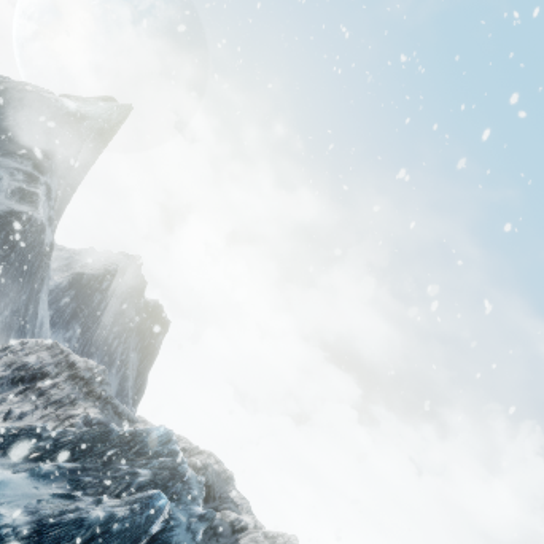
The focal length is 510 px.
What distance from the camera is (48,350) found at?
866 inches

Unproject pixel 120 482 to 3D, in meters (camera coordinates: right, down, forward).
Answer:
(-4.67, 6.26, 15.33)

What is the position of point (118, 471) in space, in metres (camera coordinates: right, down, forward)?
(-4.88, 6.13, 15.83)

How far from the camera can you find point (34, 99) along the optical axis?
59.6m

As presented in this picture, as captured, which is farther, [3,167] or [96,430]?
[3,167]

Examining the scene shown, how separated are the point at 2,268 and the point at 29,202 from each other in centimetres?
1028

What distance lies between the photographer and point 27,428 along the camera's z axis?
15.6 meters

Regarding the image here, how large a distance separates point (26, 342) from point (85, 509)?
10999mm

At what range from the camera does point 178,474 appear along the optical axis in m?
16.6

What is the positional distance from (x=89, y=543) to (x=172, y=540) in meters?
2.59

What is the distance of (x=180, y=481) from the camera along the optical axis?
55.1 feet

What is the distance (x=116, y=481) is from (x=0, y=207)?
36.3m

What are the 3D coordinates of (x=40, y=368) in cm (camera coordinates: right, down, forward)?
(-993, 402, 2094)

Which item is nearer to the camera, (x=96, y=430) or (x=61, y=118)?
(x=96, y=430)

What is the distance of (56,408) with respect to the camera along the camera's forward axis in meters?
19.7

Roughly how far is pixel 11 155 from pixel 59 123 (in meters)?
12.2

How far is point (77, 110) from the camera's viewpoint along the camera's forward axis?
217 ft

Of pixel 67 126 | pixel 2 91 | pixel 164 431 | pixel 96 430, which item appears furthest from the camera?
pixel 67 126

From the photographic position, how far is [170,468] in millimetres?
16661

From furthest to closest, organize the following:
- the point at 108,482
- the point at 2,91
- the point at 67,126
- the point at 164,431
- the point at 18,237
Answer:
the point at 67,126
the point at 2,91
the point at 18,237
the point at 164,431
the point at 108,482

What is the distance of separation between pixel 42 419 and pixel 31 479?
18.5ft

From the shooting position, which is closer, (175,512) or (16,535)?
(16,535)

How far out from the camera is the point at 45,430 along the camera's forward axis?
15.8 metres
